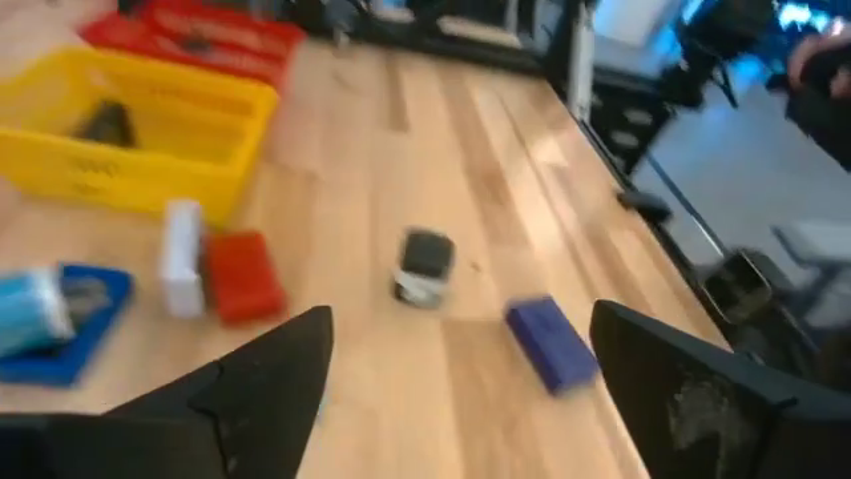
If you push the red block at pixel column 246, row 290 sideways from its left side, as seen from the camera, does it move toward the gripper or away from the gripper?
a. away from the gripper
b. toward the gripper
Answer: b.
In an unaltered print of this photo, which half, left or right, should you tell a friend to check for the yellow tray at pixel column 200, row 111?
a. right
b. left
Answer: b.
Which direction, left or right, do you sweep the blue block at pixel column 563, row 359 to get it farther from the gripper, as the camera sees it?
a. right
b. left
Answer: a.
